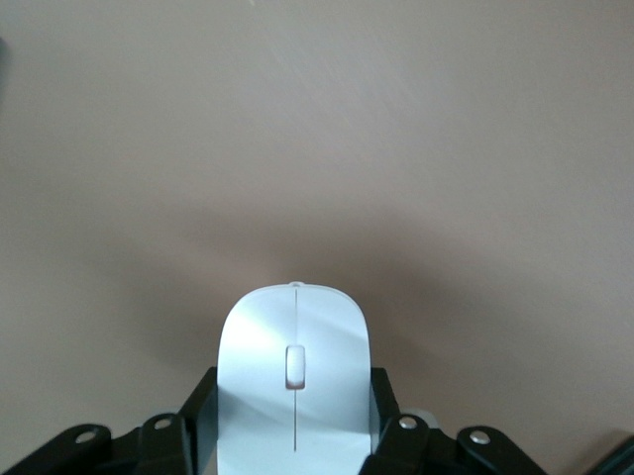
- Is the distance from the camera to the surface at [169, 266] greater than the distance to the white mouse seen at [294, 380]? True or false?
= true
